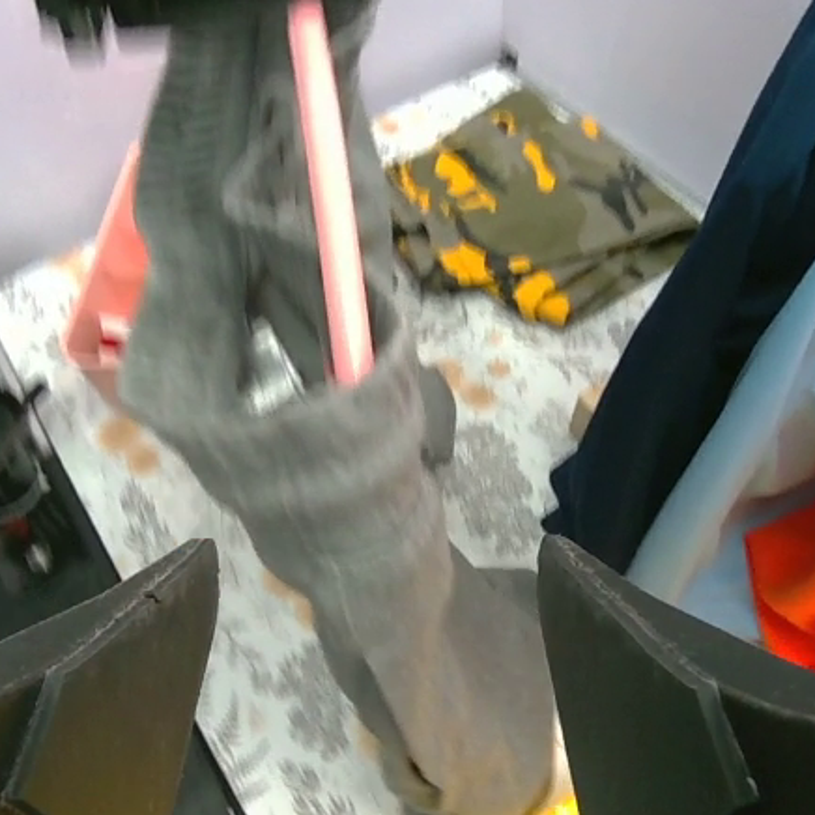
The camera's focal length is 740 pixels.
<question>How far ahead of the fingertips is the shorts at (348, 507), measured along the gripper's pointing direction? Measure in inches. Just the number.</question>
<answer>1.2</answer>
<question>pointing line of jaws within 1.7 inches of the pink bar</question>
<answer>Yes</answer>
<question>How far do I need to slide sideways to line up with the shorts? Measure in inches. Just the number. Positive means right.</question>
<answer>-0.3</answer>
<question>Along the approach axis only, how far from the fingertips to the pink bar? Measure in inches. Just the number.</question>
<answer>4.1</answer>
